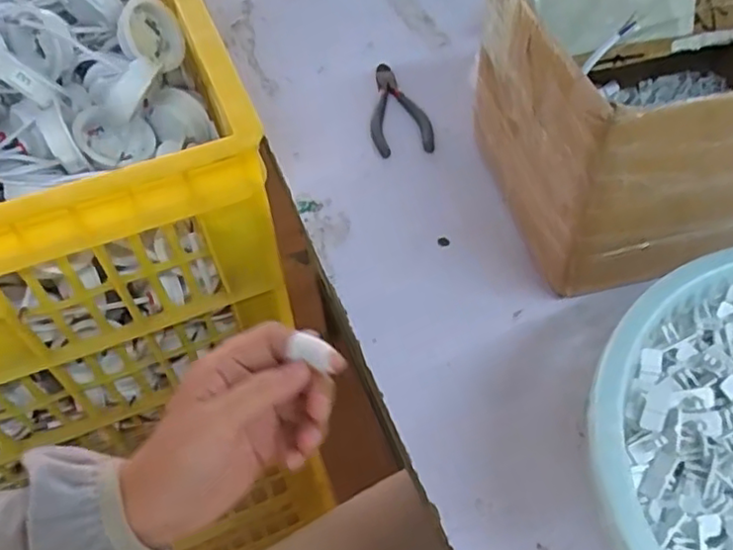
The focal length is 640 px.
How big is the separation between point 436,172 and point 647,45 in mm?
182

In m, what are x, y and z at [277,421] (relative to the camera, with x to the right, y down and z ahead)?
(-0.050, 0.083, 0.359)

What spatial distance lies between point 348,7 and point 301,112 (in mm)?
178

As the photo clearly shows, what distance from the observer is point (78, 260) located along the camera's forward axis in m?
0.513

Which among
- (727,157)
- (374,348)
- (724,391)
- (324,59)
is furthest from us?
(324,59)

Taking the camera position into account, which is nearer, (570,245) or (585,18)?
(570,245)

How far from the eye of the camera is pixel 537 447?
374 millimetres

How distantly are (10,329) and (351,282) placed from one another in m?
0.288

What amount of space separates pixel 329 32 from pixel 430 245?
315mm

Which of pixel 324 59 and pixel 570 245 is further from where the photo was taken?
pixel 324 59

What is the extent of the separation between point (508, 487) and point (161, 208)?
32.2 cm

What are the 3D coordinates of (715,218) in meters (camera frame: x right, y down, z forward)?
(0.214, -0.035, 0.392)

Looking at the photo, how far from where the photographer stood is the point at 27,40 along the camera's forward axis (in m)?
0.649

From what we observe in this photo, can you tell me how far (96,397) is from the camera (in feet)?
2.132

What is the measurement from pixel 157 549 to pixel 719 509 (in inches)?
10.61

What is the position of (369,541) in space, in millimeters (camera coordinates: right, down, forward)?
(2, 219, 525)

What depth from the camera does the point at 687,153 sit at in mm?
337

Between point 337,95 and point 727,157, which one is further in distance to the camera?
point 337,95

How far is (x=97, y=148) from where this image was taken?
0.628 meters

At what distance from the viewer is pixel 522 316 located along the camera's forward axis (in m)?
0.434

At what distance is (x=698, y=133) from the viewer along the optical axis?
0.328 m

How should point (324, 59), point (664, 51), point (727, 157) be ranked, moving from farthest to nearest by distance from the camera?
1. point (324, 59)
2. point (664, 51)
3. point (727, 157)

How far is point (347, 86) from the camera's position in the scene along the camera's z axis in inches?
23.99
